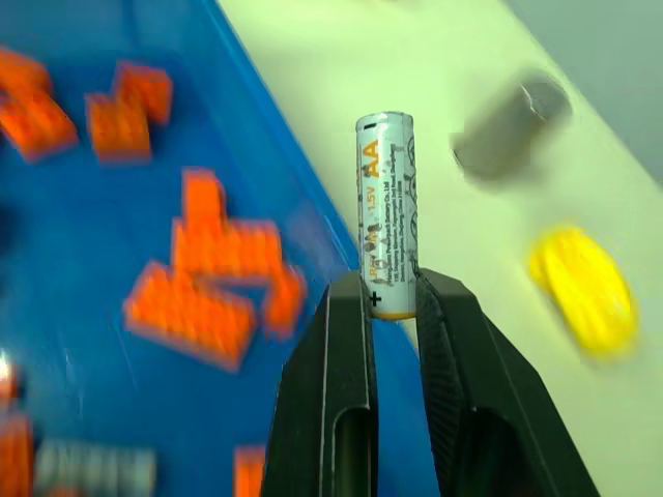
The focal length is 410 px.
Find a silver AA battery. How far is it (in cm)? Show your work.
Location: (384, 230)
Opposite edges: (384, 112), (390, 319)
Span in pixels = √((390 − 384)² + (319 − 112)²) = 207 px
True span ≈ 4.8 cm
Distance from the camera = focal length × true span / span in pixels = 410 × 4.8 / 207 = 9.5 cm
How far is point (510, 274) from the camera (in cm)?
33.4
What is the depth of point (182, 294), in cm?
21.7
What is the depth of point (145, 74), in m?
0.28
